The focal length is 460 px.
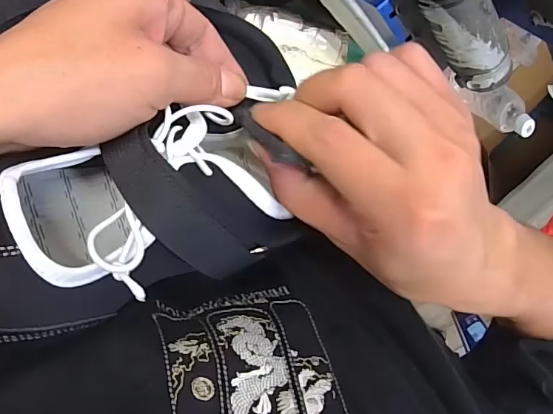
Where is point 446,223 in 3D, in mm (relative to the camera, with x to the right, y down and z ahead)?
(64, 6, 164)

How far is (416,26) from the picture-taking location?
0.54 m

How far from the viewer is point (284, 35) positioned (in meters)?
0.78

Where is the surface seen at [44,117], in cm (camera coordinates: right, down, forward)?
(-7.6, -3.0, 13.5)

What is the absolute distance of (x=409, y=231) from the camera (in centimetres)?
15.9

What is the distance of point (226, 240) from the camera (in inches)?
7.07

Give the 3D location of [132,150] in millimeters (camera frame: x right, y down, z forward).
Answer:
(-53, -22, 164)

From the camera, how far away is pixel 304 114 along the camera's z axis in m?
0.18

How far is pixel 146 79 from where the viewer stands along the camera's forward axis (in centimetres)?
15.2

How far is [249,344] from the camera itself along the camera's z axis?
185mm

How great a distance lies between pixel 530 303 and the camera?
0.25 metres

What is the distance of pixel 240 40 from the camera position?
38.7 centimetres
